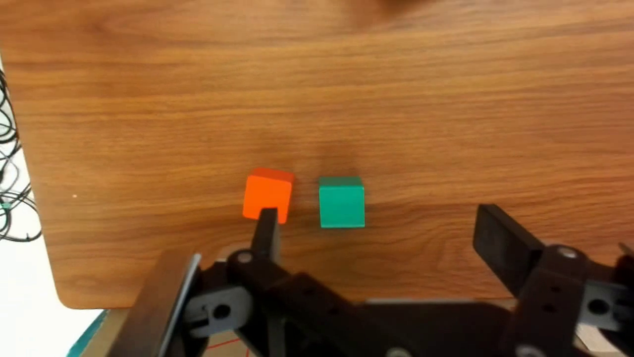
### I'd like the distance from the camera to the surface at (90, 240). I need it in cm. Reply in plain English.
In camera coordinates, the surface at (90, 240) has a depth of 29.2 centimeters.

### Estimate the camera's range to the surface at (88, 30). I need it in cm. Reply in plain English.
From the lens, the surface at (88, 30) is about 25.3 centimeters away.

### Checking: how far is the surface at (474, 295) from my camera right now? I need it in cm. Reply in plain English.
The range from the camera to the surface at (474, 295) is 28.7 centimeters.

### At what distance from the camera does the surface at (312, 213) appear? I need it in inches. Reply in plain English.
Relative to the camera, the surface at (312, 213) sits at a depth of 10.9 inches.

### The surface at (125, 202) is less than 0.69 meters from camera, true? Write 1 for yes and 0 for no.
1

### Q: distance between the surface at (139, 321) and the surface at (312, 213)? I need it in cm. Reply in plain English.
Between the surface at (139, 321) and the surface at (312, 213), the distance is 19.5 centimeters.

